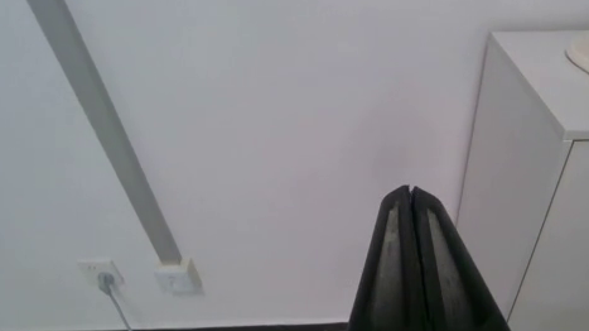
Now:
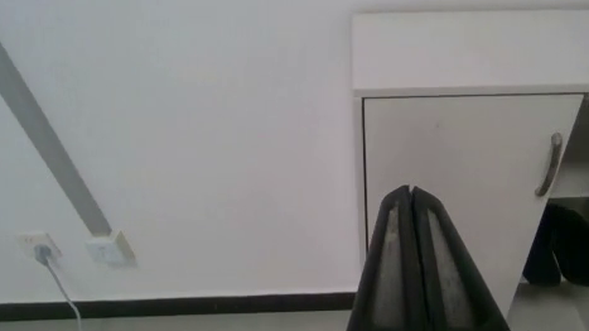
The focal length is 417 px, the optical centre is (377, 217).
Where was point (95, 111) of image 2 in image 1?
[185, 135]
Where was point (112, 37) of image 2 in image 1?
[217, 55]
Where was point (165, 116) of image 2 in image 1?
[261, 140]
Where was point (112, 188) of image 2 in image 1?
[191, 215]
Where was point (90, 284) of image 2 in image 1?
[151, 312]
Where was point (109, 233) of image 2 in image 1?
[179, 261]
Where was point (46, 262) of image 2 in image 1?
[108, 290]
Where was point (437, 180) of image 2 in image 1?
out of view
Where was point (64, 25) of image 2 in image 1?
[166, 43]
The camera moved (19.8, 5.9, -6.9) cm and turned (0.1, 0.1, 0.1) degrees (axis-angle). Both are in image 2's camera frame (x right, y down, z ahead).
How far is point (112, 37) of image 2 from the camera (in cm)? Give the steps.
Match in image 1: (217, 55)
Lens distortion: small
Corrected for the turn = (217, 55) rotated by (-0.1, -0.1, -0.1) degrees = (216, 56)
Parallax in x = 216 - 112 = 104 px
Pixels from centre = 216 - 377 = -161 px
Depth = (focal length * move right - pixels from centre * move ahead) / parallax = (417 * 19.8 - (-161) * (-6.9)) / 104 = (8256.6 - 1110.9) / 104 = 7145.7 / 104 = 68.7 cm
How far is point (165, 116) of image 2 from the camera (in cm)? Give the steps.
Match in image 1: (261, 140)
Lens distortion: small
Corrected for the turn = (261, 140) rotated by (-0.1, -0.1, -0.1) degrees = (260, 141)
Parallax in x = 260 - 165 = 95 px
Pixels from centre = 260 - 377 = -117 px
Depth = (focal length * move right - pixels from centre * move ahead) / parallax = (417 * 19.8 - (-117) * (-6.9)) / 95 = (8256.6 - 807.3) / 95 = 7449.3 / 95 = 78.4 cm
